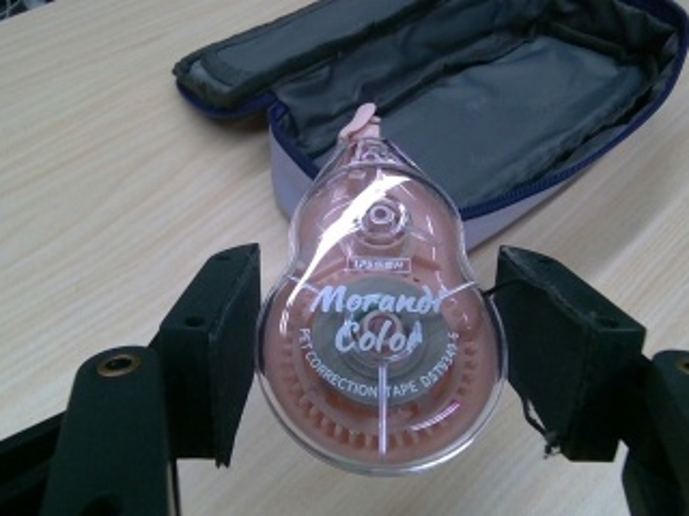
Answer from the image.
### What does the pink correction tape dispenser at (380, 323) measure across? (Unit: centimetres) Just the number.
4.2

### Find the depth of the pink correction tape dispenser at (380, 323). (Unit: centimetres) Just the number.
7.9

